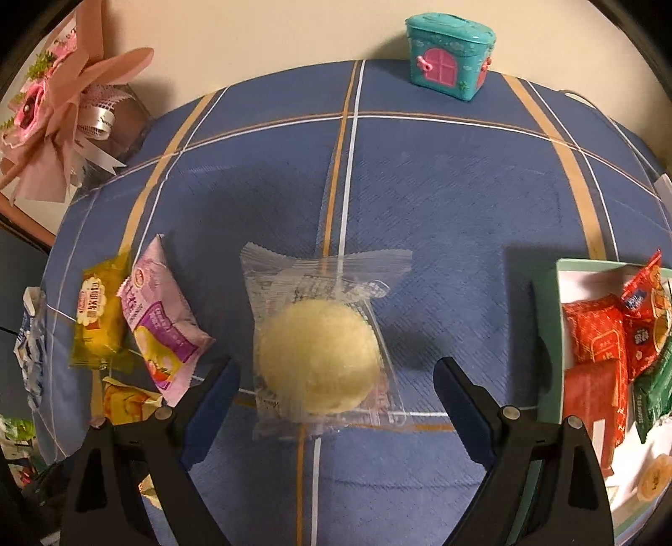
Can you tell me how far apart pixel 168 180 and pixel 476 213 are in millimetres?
289

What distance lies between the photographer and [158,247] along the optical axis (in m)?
0.153

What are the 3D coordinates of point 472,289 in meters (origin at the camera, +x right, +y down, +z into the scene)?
(0.079, 0.001, 0.133)

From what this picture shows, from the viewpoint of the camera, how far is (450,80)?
0.560 ft

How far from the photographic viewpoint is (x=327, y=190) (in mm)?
170

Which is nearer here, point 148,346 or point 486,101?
point 148,346

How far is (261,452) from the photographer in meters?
0.126

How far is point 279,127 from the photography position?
20.5 cm

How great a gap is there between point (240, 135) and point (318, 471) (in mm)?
286

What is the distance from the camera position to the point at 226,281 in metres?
0.164

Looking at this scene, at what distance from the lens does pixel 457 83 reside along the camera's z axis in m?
0.169

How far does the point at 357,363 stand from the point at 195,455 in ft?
0.234

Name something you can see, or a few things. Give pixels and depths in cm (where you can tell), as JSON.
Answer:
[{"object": "pink bouquet", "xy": [55, 114]}, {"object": "teal toy house", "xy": [450, 55]}, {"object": "green-rimmed tray", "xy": [546, 319], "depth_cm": 10.7}]

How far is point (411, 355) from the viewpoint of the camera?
13.0cm

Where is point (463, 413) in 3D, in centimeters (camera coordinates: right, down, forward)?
(4.7, 4.5, 7.7)

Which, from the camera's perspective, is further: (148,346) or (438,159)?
(438,159)

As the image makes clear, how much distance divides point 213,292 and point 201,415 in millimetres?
108
